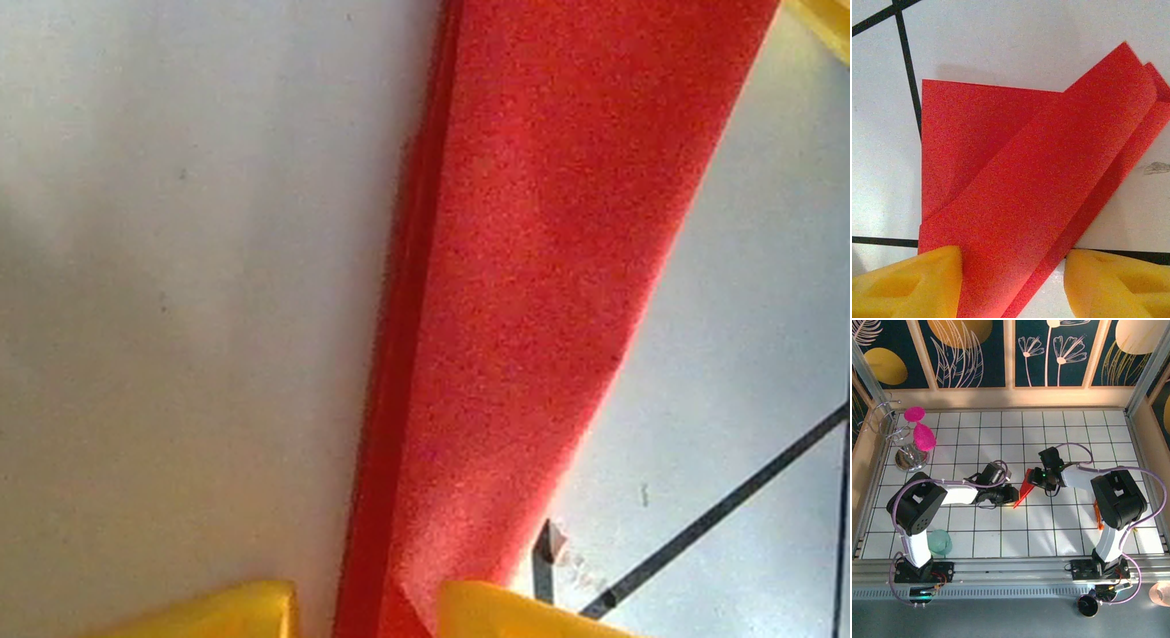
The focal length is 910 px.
how to center the jaws on the plane at (584,198)? left or right, up or down, how much
Tell me briefly. It needs 0.025 m right and 0.036 m up.
How much approach distance remains between the fingertips and the plane at (584,198)? Tell me briefly. 0.029 m from the fingertips.
